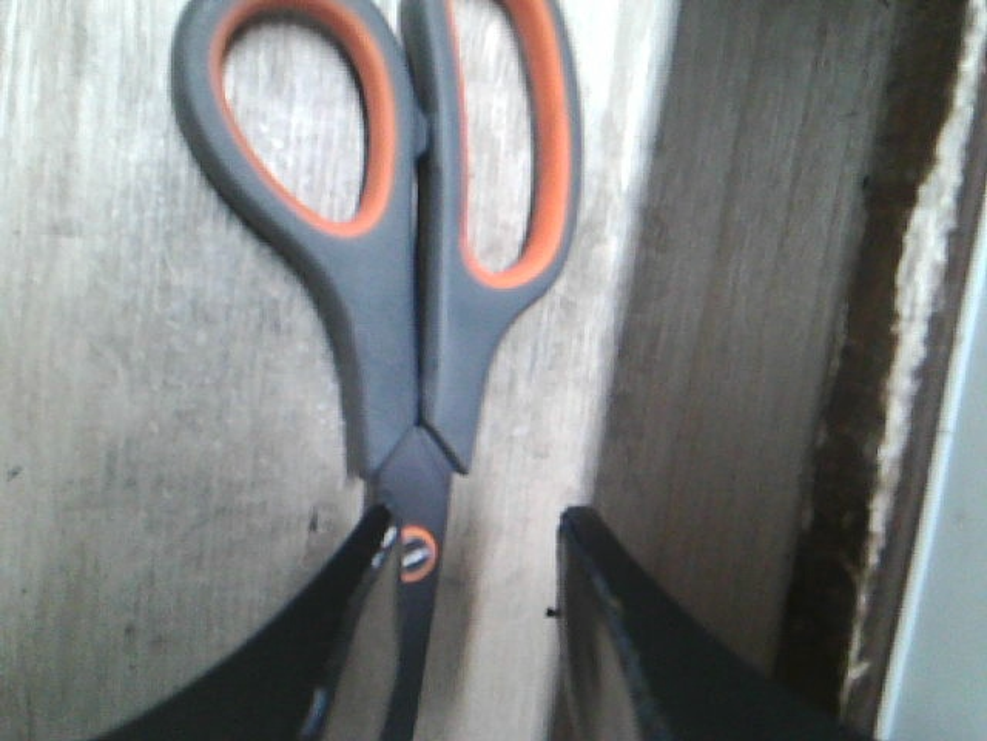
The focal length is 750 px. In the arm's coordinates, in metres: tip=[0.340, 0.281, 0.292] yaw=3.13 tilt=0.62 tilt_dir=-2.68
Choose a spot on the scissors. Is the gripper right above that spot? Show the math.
Scissors: at (417, 315)
Where the gripper would land: (377, 493)
Gap right in the image ~ 0.009 m
Gap up in the image ~ 0.037 m
Image right, in the arm's axes = (cos(yaw), sin(yaw)) = (cos(3.13), sin(3.13)) = (-1.000, 0.012)
Image up, in the arm's axes = (-sin(yaw), cos(yaw)) = (-0.012, -1.000)
Move = gap right * image right + gap up * image up = 0.009 * (-1.000, 0.012) + 0.037 * (-0.012, -1.000) = (-0.009, -0.037) m
Target = tip + move = (0.340, 0.281) + (-0.009, -0.037) = (0.331, 0.244) m
Distance to move = sqrt((-0.009)**2 + (-0.037)**2) = 0.038 m
Lined up (within 0.02 m)? 0.038 >= 0.02, so no
